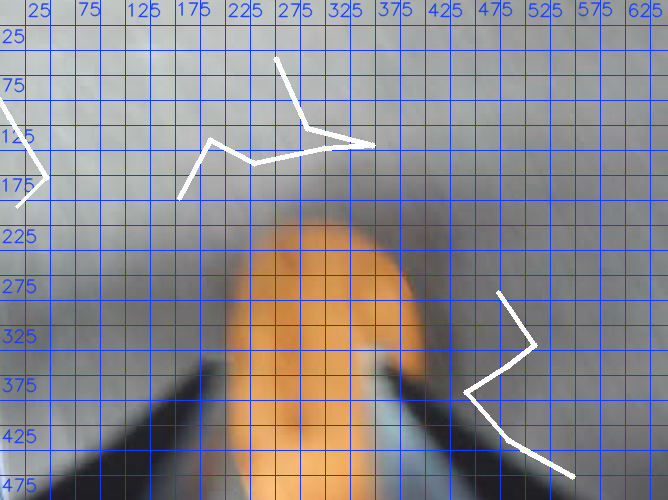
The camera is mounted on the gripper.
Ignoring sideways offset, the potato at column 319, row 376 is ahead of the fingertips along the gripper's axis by 0.074 m.
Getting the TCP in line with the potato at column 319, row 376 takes 0.004 m right and 0.047 m down.
